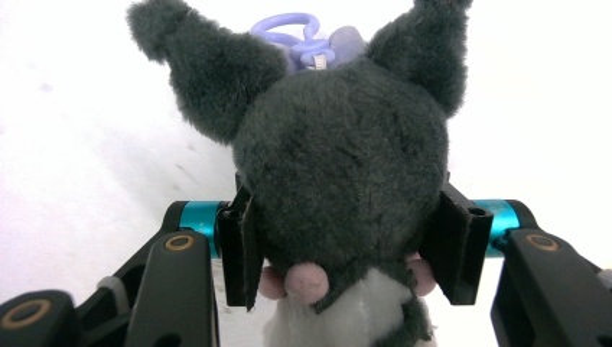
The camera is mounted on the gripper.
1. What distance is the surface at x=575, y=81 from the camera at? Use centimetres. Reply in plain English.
Along the camera's viewing axis, the surface at x=575, y=81 is 15.2 cm out.
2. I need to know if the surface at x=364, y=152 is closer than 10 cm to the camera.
Yes
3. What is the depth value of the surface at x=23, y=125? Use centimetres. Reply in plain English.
The z-distance from the camera to the surface at x=23, y=125 is 16.4 cm.
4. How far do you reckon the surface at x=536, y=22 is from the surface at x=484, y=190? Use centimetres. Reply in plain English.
As the crow flies, the surface at x=536, y=22 to the surface at x=484, y=190 is 8.8 cm.
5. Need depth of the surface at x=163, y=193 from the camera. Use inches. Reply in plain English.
The distance from the camera to the surface at x=163, y=193 is 6.2 in.
